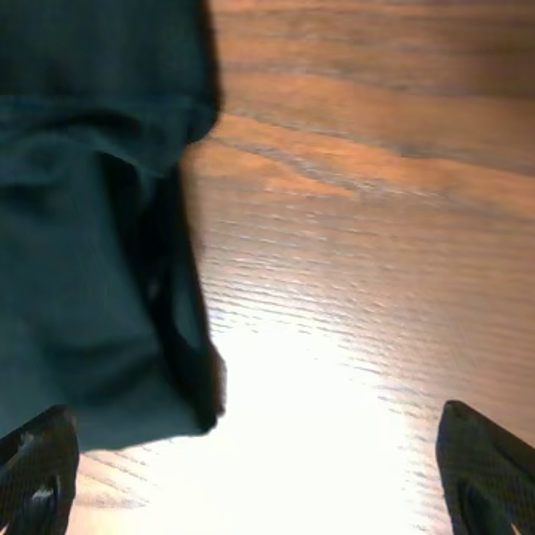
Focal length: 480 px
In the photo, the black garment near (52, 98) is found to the left of the gripper.
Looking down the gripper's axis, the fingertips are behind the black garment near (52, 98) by 7.0 in.
